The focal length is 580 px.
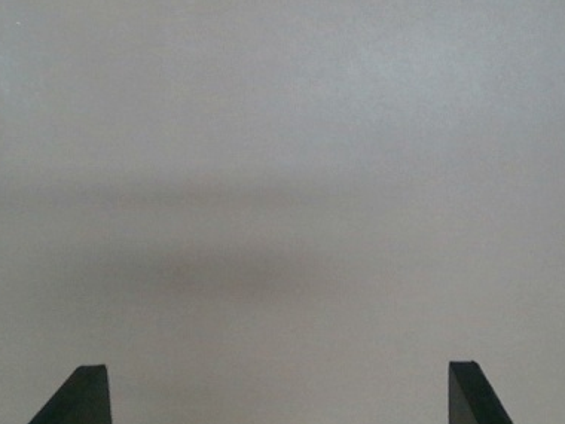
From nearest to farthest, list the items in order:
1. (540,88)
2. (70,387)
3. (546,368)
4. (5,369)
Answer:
(70,387) → (540,88) → (546,368) → (5,369)

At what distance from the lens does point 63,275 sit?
2.103 feet

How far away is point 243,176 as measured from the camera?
1.996ft

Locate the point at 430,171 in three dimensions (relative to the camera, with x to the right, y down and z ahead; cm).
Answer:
(15.5, -4.2, 59.2)

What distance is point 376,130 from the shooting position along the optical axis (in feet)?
1.936

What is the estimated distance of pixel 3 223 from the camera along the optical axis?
0.638 m

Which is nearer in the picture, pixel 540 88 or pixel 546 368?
pixel 540 88

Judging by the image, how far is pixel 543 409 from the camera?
0.621 metres

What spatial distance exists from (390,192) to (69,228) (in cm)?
34.4

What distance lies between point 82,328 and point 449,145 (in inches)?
17.31

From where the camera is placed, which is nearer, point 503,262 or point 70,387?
point 70,387

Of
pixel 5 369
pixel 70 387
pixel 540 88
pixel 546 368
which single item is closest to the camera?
pixel 70 387

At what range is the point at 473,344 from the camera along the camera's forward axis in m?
0.617

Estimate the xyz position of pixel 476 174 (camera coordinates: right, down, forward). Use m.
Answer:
(0.203, -0.039, 0.589)

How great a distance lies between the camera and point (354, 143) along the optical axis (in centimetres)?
59.4

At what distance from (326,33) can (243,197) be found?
0.191 metres

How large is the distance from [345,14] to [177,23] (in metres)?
0.174

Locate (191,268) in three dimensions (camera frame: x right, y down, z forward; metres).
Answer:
(-0.097, 0.059, 0.628)

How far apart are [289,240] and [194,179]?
0.119 meters

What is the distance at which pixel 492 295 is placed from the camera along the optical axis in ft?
1.991

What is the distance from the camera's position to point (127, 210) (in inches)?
24.58

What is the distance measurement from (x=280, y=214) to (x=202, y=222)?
0.082m
